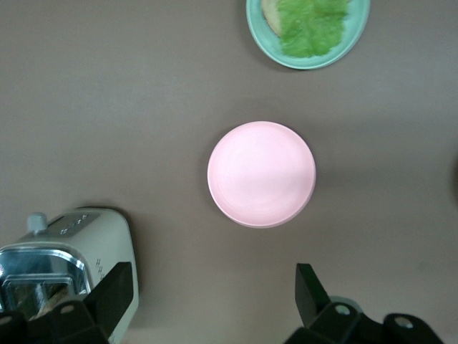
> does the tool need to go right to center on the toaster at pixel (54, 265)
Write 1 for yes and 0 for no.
0
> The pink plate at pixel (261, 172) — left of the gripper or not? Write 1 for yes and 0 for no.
0
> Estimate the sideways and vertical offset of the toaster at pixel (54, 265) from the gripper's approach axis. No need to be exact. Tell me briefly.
Move 24 centimeters to the left and 9 centimeters down.
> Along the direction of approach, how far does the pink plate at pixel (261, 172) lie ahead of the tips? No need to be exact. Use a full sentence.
The forward distance from the fingertips along the gripper's pointing direction to the pink plate at pixel (261, 172) is 37 centimeters.
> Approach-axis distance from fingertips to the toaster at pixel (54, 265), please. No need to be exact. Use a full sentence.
To be level with the toaster at pixel (54, 265), the gripper must still advance 22 centimeters.
